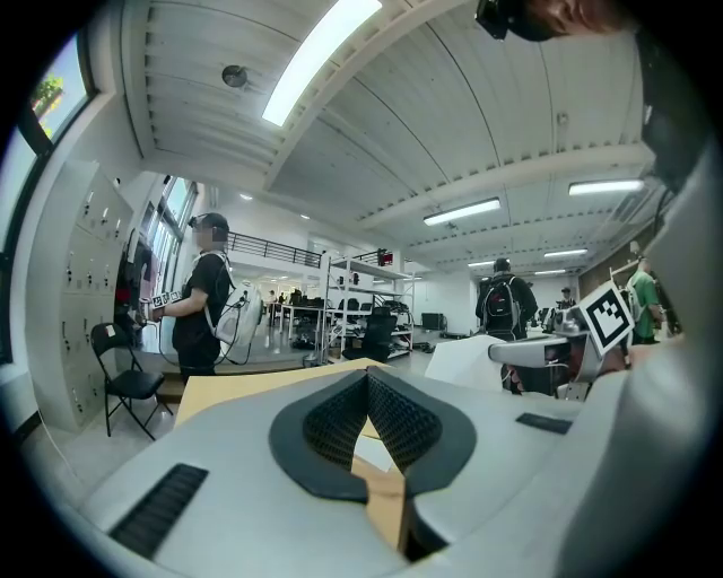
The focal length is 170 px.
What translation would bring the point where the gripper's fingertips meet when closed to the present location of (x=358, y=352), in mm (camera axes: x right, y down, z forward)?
(-70, 816, 2076)

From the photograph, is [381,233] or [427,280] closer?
[381,233]

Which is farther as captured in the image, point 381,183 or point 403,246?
point 403,246

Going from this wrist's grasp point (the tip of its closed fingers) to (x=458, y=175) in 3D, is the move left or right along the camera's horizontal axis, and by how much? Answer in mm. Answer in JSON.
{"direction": "right", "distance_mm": 1216}

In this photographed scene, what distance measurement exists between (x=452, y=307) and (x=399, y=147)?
4.978 m

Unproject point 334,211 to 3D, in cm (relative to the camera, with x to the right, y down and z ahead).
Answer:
(-51.0, -137.2, 289.9)

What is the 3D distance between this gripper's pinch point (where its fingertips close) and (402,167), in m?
2.319

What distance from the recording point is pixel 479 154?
140.0 cm

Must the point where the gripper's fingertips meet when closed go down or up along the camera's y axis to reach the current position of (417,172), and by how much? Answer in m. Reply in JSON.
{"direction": "up", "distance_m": 1.526}

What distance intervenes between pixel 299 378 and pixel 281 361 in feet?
6.049

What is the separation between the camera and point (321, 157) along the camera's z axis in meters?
1.718

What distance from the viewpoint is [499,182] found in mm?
1566

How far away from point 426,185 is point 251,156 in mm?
2340

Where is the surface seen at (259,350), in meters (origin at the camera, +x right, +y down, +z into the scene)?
(-1.593, 0.966, 2.294)

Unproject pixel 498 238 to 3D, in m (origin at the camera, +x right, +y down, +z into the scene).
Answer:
(3.170, -1.149, 3.305)

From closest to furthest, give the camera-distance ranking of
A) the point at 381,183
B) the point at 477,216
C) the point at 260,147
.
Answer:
the point at 260,147 < the point at 381,183 < the point at 477,216

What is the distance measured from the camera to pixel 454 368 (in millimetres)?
199

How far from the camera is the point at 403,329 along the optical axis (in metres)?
3.612

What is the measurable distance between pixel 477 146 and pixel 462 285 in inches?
172.05

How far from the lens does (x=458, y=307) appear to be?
5104 mm

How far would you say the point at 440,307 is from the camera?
542.5cm

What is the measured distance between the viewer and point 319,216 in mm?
2702

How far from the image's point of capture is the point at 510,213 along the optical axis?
236.9cm

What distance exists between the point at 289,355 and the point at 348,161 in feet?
9.004

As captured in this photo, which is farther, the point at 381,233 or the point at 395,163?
the point at 381,233

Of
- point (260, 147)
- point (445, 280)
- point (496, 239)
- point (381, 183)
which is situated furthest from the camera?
point (445, 280)

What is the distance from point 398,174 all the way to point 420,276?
14.014 feet
